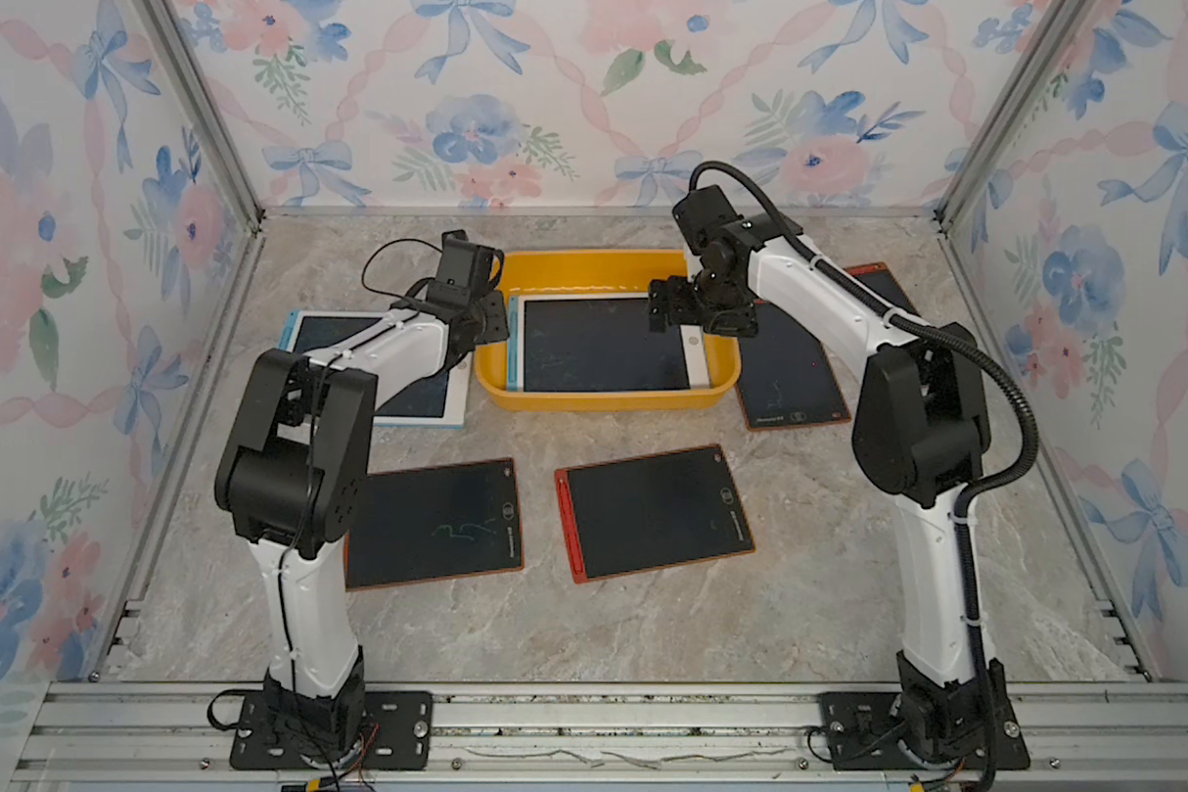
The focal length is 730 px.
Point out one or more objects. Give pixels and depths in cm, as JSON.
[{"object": "aluminium mounting rail", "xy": [487, 735], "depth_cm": 76.9}]
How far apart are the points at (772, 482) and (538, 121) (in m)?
0.62
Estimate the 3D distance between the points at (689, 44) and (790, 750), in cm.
86.6
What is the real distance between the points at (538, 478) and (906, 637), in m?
0.44
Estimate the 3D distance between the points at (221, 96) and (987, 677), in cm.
117.1
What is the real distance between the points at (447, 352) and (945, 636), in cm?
51.8
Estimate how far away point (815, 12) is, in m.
0.99
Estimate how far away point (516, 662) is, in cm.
80.1
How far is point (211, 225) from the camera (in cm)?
115.6
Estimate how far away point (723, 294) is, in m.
0.83
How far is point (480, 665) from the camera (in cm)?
79.9
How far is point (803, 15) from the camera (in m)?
1.00
